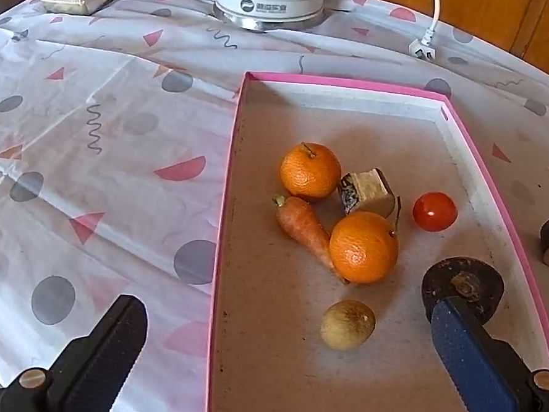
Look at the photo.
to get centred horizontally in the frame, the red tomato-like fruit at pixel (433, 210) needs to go left.
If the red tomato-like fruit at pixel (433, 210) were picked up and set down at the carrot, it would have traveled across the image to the left.
